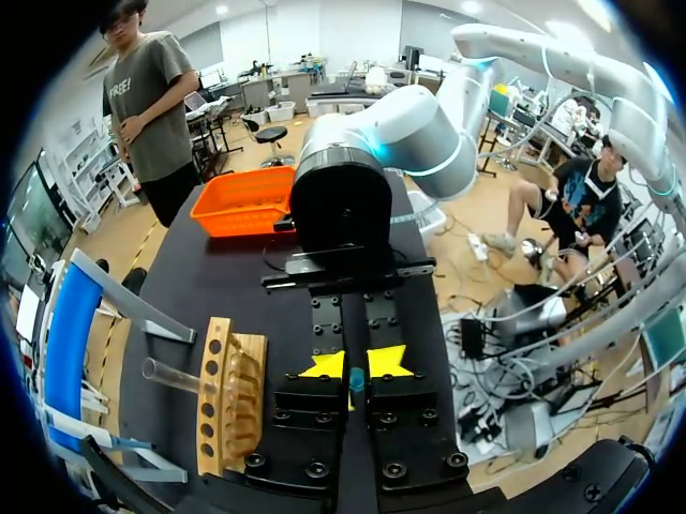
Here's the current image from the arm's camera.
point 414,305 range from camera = 396 mm
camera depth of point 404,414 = 70 mm
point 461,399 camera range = 823 mm
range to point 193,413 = 260 mm
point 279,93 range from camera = 2715 mm
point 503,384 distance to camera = 836 mm
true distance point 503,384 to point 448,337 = 400 mm
